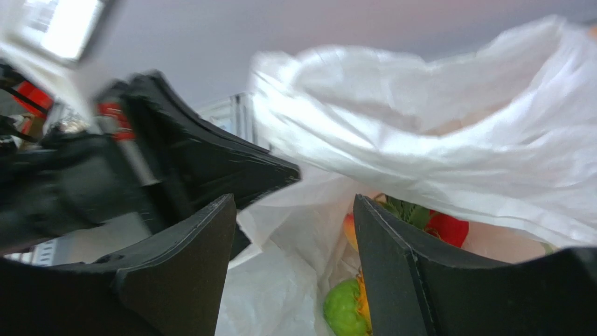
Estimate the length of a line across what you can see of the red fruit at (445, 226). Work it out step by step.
True size ~ 4.4 cm
Opposite edges: (430, 220), (466, 236)
Size in pixels = sqrt((466 - 430)**2 + (236 - 220)**2) = 39 px
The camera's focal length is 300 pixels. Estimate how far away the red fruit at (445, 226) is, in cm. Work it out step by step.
Distance = focal length * true size / size in pixels = 300 * 4.4 / 39 = 33.8 cm
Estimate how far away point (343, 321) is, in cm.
33.5
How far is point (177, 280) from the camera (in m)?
0.079
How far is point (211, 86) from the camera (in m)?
0.580
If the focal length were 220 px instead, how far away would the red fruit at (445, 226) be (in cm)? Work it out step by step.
Distance = focal length * true size / size in pixels = 220 * 4.4 / 39 = 24.8 cm
